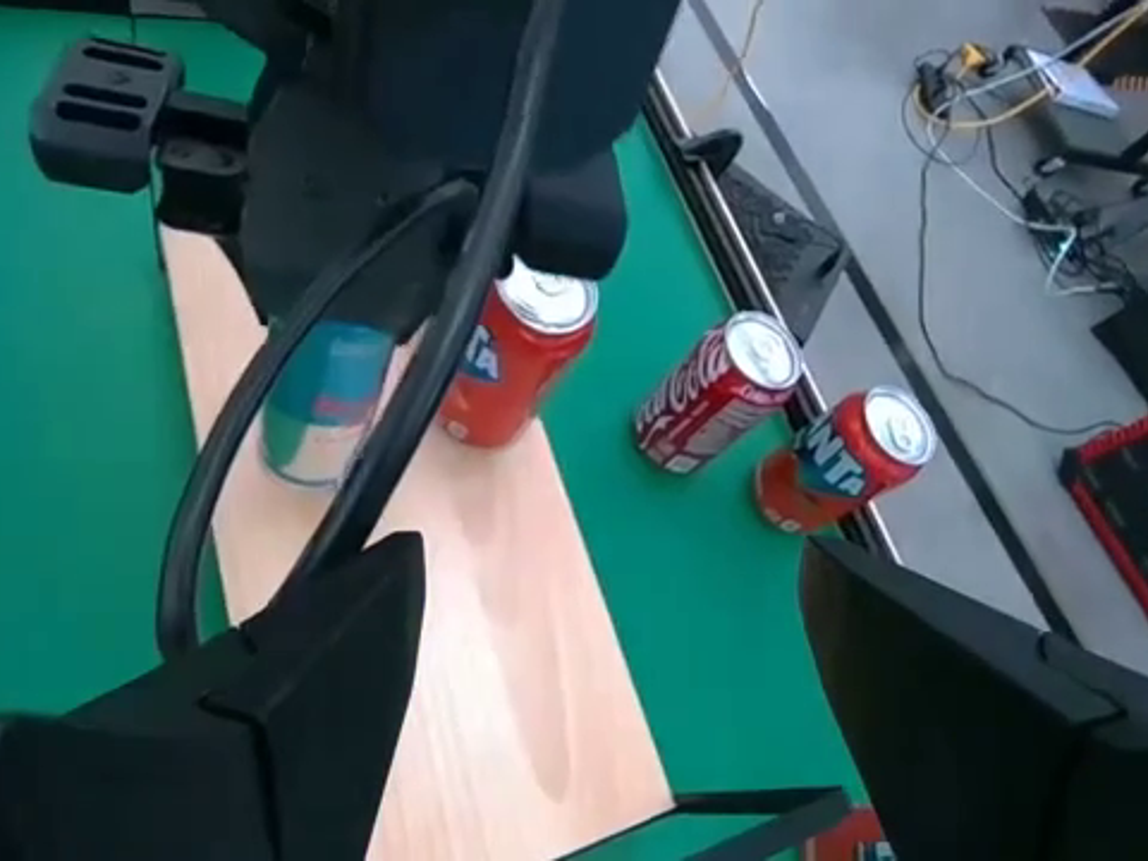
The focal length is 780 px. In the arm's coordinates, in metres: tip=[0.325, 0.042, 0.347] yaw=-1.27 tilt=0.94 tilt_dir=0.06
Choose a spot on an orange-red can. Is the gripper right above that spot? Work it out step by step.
Orange-red can: at (532, 333)
Spot straight below the gripper: (351, 812)
Offset right in the image ~ 0.041 m
Offset up in the image ~ 0.189 m
Image right, in the arm's axes = (cos(yaw), sin(yaw)) = (cos(-1.27), sin(-1.27)) = (0.296, -0.955)
Image up, in the arm's axes = (-sin(yaw), cos(yaw)) = (0.955, 0.296)
Move = offset right * image right + offset up * image up = 0.041 * (0.296, -0.955) + 0.189 * (0.955, 0.296) = (0.193, 0.017) m
Goal = tip + move = (0.325, 0.042) + (0.193, 0.017) = (0.518, 0.059) m
Length of the move = sqrt(0.193**2 + 0.017**2) = 0.194 m
Lined up (within 0.02 m)? 0.194 >= 0.02, so no
